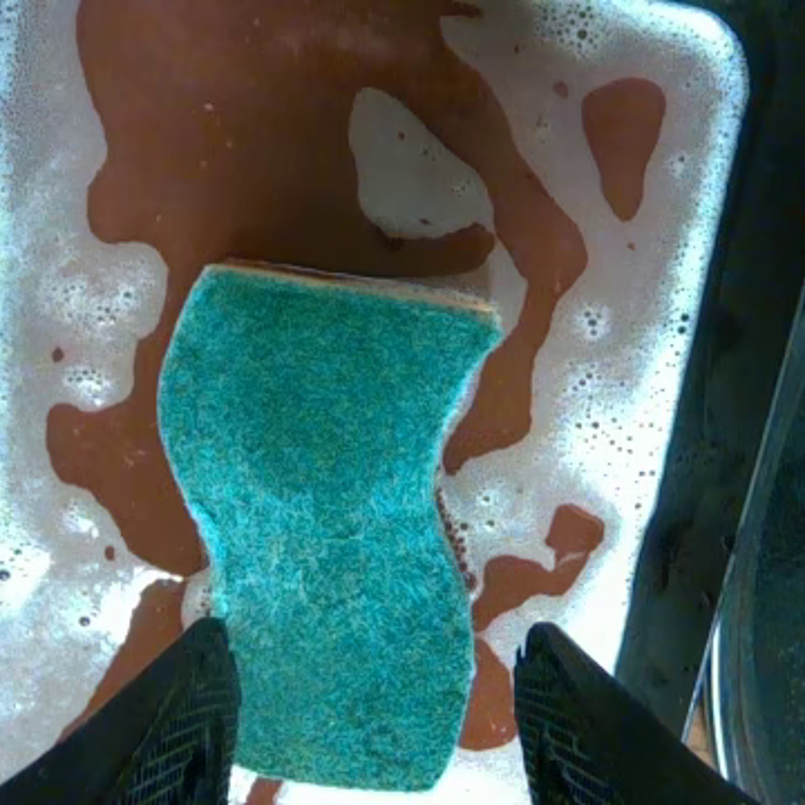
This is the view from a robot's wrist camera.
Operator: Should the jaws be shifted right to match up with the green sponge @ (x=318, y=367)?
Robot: No
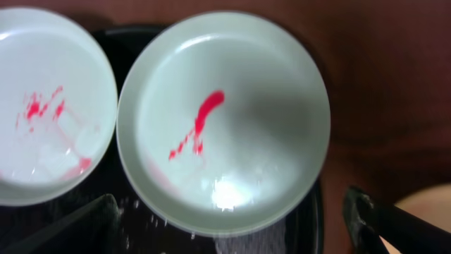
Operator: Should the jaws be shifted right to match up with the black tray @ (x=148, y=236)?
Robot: No
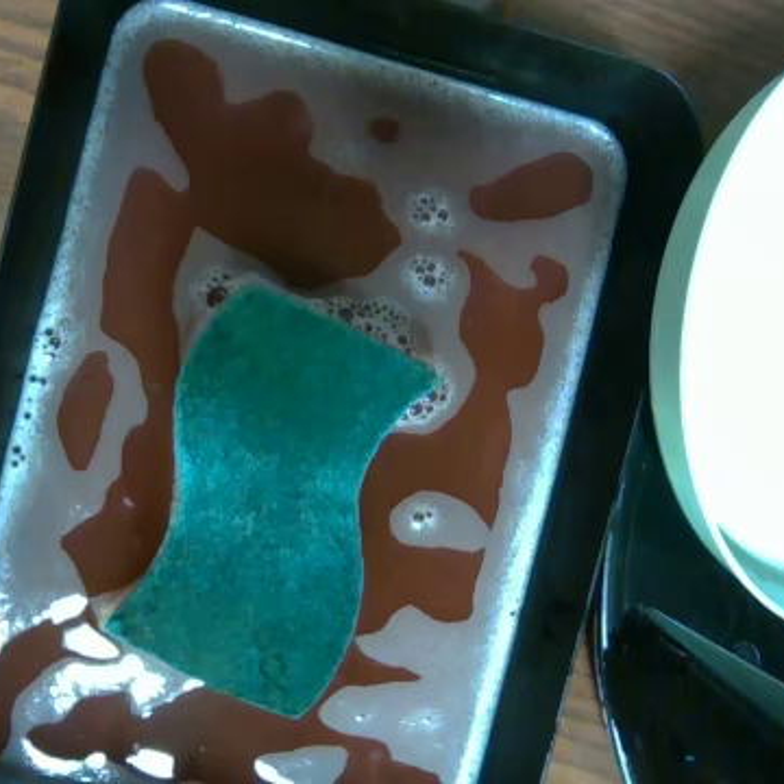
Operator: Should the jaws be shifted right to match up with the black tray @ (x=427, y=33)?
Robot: Yes
